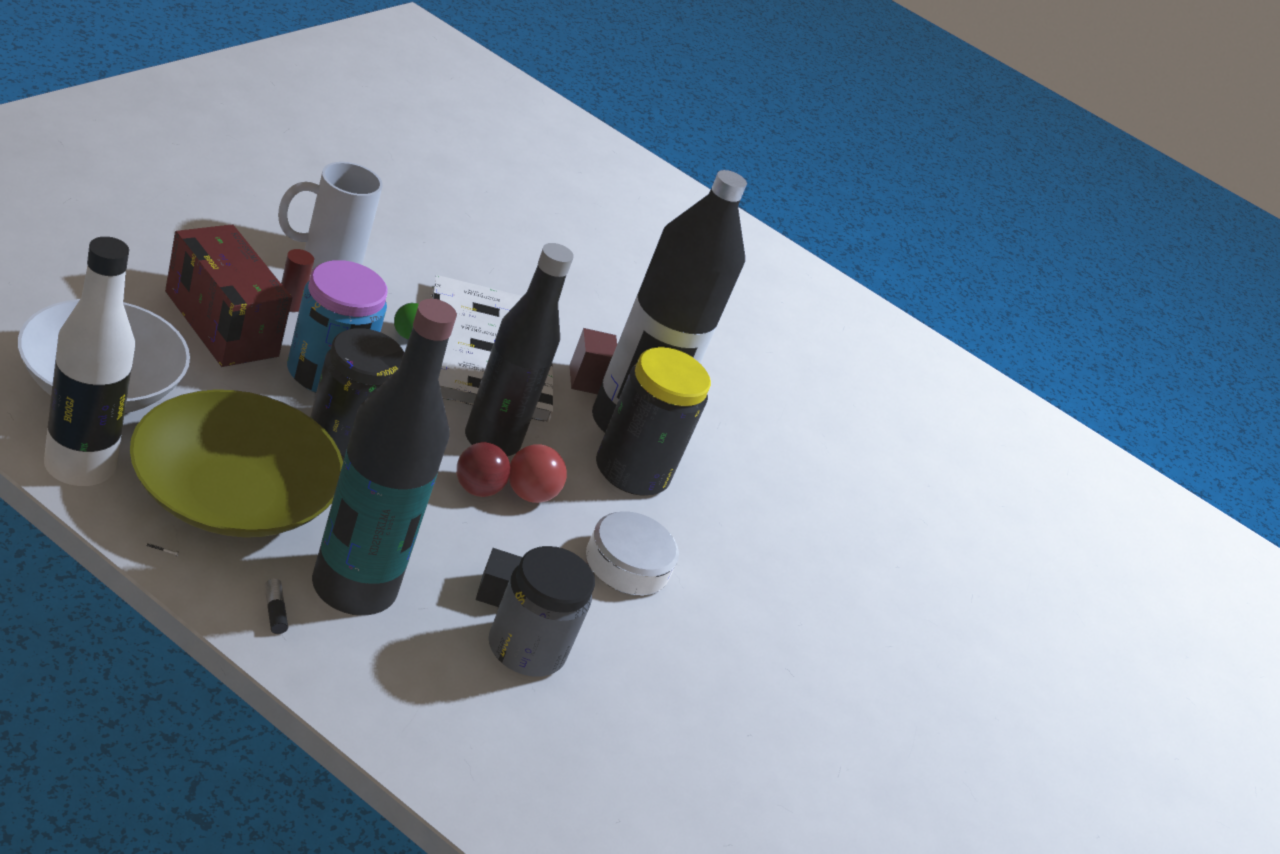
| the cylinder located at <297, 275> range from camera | 1.54m |
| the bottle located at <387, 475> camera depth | 1.18m |
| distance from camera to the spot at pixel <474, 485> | 1.42m |
